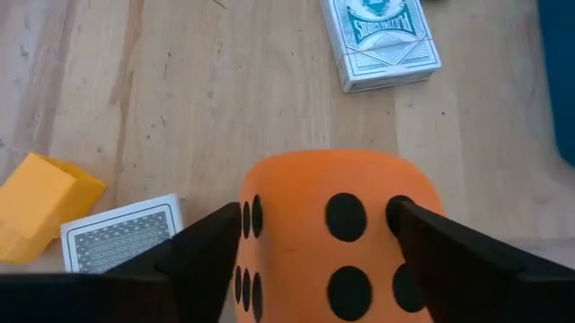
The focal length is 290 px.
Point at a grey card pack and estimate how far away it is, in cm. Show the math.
Pixel: (109, 237)
Edges: (63, 253), (181, 220)
Size in pixels = √((181 − 63)² + (253 − 220)²) = 123 px
True size ≈ 6.5 cm
Distance = focal length × true size / size in pixels = 290 × 6.5 / 123 = 15.3 cm
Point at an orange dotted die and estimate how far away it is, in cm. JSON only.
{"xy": [322, 273], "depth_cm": 10.0}
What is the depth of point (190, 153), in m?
0.19
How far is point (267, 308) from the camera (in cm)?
10.1
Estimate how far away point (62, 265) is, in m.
0.17
